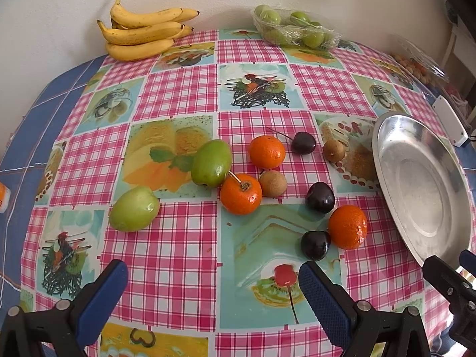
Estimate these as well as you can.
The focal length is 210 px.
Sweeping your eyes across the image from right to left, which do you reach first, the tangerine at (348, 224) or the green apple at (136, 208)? the tangerine
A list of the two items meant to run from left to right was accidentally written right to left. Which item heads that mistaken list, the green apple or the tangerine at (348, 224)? the tangerine
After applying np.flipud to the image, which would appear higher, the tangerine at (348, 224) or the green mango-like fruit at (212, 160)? the tangerine
